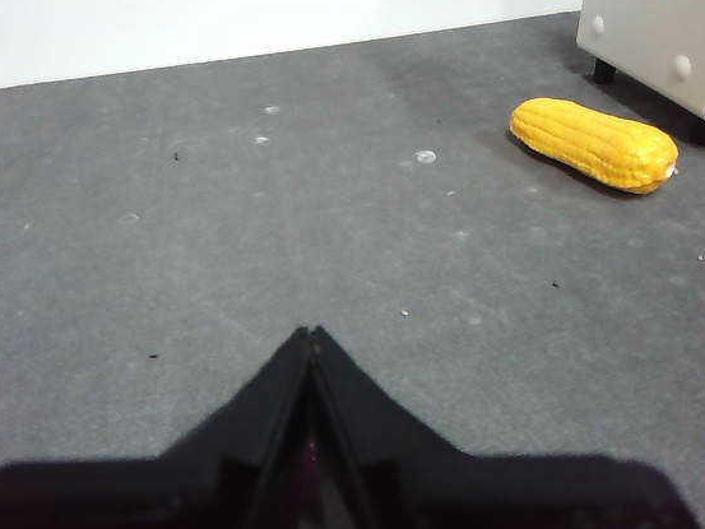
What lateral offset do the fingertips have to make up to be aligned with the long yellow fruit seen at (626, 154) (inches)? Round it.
That's 8in to the right.
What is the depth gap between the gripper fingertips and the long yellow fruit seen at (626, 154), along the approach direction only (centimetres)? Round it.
25cm from the fingertips.
